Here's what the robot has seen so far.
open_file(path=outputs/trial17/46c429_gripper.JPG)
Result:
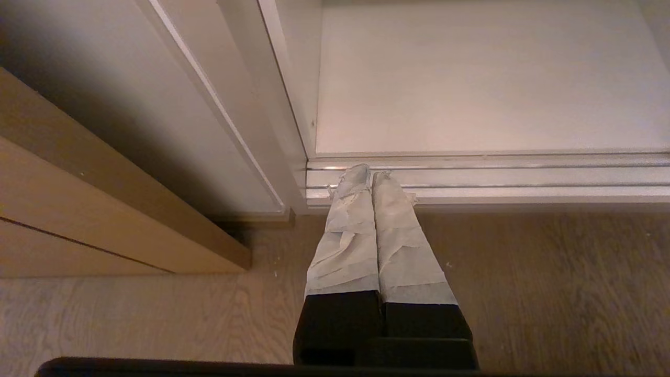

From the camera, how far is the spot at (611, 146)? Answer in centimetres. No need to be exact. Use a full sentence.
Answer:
The depth at the spot at (611, 146) is 69 centimetres.
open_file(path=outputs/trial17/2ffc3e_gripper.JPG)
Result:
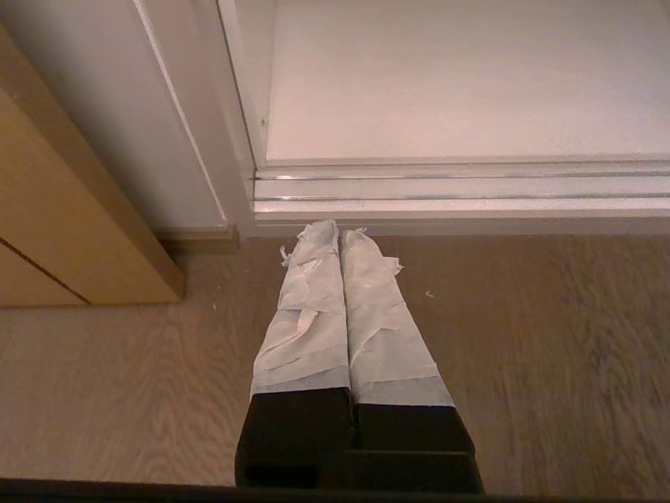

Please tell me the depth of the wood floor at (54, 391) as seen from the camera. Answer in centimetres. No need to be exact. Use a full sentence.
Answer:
The wood floor at (54, 391) sits 68 centimetres from the camera.
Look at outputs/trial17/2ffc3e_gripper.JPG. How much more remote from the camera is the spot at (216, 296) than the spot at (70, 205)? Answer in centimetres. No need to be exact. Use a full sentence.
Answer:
Along the optical axis, the spot at (216, 296) is offset behind the spot at (70, 205) by 31 centimetres.
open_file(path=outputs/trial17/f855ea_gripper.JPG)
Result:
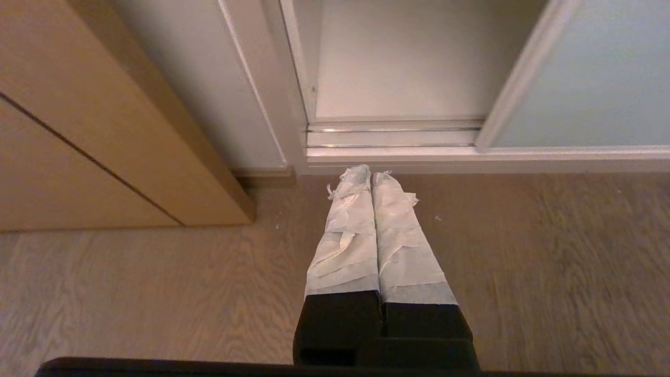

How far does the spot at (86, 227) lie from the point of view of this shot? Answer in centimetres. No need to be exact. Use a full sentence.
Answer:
The spot at (86, 227) lies at roughly 77 centimetres from the camera.
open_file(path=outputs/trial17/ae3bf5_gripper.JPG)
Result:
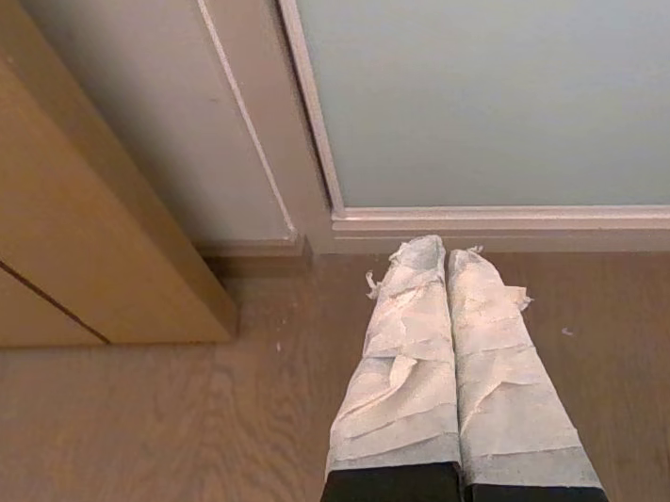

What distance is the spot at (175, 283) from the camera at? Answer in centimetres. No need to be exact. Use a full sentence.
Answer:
The distance from the camera to the spot at (175, 283) is 61 centimetres.
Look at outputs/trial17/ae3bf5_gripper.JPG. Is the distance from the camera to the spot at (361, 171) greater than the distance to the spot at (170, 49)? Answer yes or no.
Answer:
Yes.
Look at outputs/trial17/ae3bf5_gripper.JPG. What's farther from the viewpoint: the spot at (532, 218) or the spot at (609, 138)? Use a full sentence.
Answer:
Out of the spot at (532, 218) and the spot at (609, 138), the one further from the camera is the spot at (532, 218).
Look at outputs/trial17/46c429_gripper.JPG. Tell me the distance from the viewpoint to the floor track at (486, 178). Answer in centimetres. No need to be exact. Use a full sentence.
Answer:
The floor track at (486, 178) appears at a camera distance of 69 centimetres.
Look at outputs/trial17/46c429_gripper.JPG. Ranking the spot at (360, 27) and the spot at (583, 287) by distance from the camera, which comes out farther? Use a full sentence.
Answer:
In terms of distance to the camera, between the spot at (360, 27) and the spot at (583, 287) the larger belongs to the spot at (360, 27).
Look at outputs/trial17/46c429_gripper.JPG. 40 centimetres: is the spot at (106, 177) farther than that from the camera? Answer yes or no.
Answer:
No.
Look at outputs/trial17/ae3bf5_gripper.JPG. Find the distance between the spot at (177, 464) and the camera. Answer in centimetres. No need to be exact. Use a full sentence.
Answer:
The image puts the spot at (177, 464) at a depth of 72 centimetres.
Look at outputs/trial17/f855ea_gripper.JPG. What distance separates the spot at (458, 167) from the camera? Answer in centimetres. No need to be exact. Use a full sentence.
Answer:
Along the camera's viewing axis, the spot at (458, 167) is 78 centimetres out.
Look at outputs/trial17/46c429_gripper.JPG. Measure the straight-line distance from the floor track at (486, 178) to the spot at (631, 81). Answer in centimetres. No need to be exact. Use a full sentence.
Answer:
The distance of the floor track at (486, 178) from the spot at (631, 81) is about 41 centimetres.
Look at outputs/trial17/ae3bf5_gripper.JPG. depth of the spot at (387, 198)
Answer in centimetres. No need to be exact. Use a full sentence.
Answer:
Measured from the camera, the spot at (387, 198) is 74 centimetres away.
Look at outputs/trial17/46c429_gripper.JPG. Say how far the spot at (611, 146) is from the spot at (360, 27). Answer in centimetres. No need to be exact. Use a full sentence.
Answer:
The spot at (360, 27) lies at a distance from the spot at (611, 146) of about 61 centimetres.
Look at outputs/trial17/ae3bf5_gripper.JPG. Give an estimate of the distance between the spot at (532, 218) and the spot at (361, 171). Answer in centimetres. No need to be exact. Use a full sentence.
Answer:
The spot at (532, 218) and the spot at (361, 171) sit about 22 centimetres from each other.
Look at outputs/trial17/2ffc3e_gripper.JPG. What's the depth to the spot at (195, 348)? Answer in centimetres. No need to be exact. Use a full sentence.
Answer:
The distance between the lens and the spot at (195, 348) is 72 centimetres.
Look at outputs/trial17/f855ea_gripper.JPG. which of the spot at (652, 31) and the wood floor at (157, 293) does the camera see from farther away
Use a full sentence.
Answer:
Of the pair the spot at (652, 31) and the wood floor at (157, 293), the one farther out is the wood floor at (157, 293).
